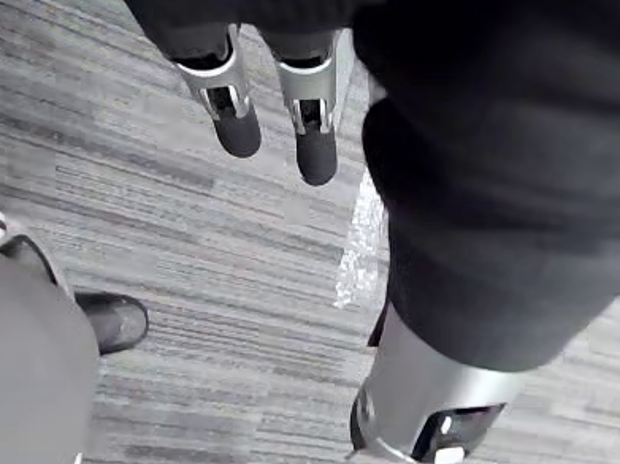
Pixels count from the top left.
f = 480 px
> Need depth of pixel 617,358 from the camera. Measure in inches. Round it.
Around 32 in.
> Need depth of pixel 43,110 from the camera. Measure in inches. Round it.
Around 22 in.
> Need depth of pixel 210,65 from the camera. Measure in inches. Round it.
Around 6 in.
> Need depth of pixel 70,64 from the camera. Measure in inches. Round it.
Around 23 in.
> Need depth of pixel 264,330 from the camera. Measure in inches. Round it.
Around 25 in.
> Need depth of pixel 592,333 from the camera. Measure in inches. Round it.
Around 31 in.
